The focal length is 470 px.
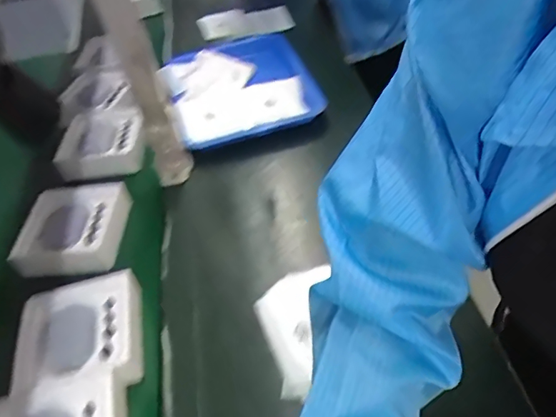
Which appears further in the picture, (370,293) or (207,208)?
(207,208)

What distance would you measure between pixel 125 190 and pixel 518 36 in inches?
25.04

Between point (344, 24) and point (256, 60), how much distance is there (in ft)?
0.804

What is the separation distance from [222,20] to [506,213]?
1.061 metres

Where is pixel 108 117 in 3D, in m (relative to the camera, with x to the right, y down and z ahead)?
(-0.323, -0.174, 0.906)

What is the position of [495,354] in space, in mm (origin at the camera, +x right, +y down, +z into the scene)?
(244, 164, 531)

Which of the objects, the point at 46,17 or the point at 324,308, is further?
the point at 46,17

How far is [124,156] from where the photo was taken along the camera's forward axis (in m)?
0.822

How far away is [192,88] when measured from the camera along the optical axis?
932 millimetres

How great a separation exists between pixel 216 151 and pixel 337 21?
50.8cm

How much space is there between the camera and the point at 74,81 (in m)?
0.988

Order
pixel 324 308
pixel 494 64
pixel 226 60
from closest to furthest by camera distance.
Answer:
1. pixel 494 64
2. pixel 324 308
3. pixel 226 60

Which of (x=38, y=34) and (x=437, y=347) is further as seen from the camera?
(x=38, y=34)

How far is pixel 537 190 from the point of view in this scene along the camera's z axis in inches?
9.74

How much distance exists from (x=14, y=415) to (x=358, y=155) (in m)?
0.456

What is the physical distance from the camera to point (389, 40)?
1.090 meters

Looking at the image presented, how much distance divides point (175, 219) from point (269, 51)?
1.592ft

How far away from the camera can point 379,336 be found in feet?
1.111

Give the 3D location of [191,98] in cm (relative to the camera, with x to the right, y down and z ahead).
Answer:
(-16.8, -21.2, 91.4)

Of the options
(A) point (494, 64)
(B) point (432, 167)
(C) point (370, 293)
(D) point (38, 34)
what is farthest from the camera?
(D) point (38, 34)

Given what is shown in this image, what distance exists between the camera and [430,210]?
0.965ft

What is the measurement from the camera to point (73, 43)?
71.1 cm

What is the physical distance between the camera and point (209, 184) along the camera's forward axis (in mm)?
764
